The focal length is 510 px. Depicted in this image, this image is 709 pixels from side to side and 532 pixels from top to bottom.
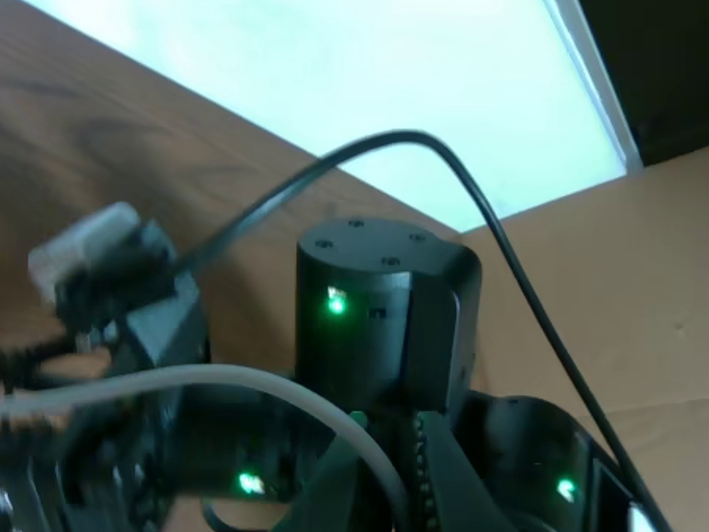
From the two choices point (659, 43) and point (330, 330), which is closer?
point (330, 330)

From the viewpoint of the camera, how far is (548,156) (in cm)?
81.8

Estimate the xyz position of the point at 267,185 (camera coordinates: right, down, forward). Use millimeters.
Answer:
(-104, -97, 626)

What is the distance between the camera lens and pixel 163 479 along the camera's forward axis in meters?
0.21

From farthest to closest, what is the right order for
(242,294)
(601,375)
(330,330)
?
1. (601,375)
2. (242,294)
3. (330,330)

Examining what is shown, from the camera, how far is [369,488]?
74 millimetres

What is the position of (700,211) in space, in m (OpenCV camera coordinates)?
(0.602, -0.095, 0.835)

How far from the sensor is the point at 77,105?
1.482 ft

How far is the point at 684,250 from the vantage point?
0.84m

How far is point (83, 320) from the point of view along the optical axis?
0.606ft

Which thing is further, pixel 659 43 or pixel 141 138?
pixel 659 43

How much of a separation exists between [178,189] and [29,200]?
0.14 m

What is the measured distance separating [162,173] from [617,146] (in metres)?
0.72

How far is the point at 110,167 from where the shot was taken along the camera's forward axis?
1.516ft

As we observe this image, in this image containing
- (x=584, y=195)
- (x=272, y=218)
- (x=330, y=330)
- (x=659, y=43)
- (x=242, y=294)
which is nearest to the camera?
(x=330, y=330)

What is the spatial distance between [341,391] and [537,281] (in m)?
0.88

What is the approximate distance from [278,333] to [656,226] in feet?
2.34

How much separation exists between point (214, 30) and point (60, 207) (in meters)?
0.22

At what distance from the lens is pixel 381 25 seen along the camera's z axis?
19.96 inches

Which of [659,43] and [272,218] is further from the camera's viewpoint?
[659,43]

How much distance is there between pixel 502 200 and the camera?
0.97 meters

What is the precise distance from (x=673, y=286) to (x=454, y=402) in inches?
32.77

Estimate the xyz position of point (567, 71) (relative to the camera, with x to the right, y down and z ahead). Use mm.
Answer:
(266, -243, 613)
